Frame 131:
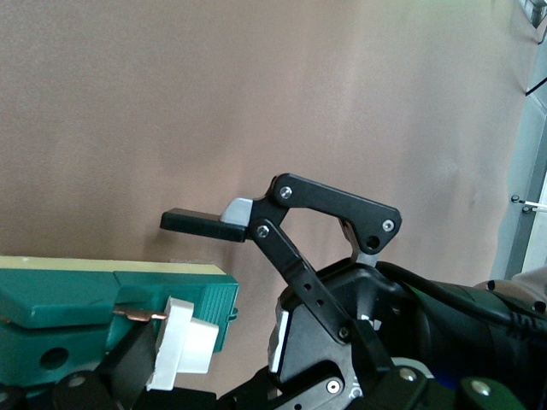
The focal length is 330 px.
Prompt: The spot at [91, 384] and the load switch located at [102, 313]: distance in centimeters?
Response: 2.4

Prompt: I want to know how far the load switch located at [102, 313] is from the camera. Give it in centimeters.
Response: 11.7

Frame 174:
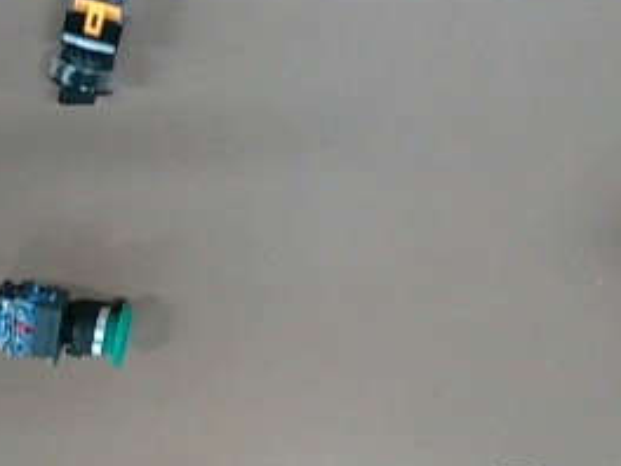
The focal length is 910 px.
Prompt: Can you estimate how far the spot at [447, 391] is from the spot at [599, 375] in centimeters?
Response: 9.9

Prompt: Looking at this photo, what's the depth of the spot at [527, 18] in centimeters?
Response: 50.7

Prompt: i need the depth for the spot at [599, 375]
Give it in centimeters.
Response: 60.5

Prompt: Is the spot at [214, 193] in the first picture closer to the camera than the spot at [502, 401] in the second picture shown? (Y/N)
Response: Y.

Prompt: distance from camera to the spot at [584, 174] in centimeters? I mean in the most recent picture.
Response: 54.8

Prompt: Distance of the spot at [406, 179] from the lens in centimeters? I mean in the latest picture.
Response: 53.8

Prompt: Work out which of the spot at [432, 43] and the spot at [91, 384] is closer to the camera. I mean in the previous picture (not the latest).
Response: spot at [91, 384]

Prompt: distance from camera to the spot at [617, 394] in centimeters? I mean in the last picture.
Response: 61.2

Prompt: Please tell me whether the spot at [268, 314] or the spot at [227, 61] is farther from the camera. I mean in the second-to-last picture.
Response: spot at [268, 314]

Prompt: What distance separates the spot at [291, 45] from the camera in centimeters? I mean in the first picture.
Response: 21.9

